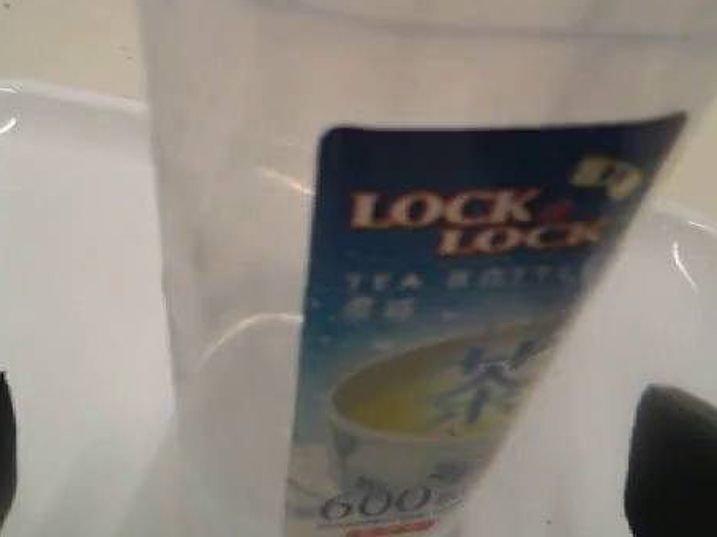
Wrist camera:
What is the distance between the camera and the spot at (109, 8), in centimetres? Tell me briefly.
Measured from the camera, the spot at (109, 8) is 29.9 centimetres away.
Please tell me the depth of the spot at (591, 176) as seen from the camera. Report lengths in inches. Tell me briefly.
Along the camera's viewing axis, the spot at (591, 176) is 3.1 inches out.
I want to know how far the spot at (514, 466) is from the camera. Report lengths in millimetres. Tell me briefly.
In this image, the depth of the spot at (514, 466) is roughly 183 millimetres.
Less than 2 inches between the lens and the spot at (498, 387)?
nope
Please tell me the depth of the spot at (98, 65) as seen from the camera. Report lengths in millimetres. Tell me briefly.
From the lens, the spot at (98, 65) is about 271 millimetres away.
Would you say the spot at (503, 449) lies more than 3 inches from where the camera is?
yep
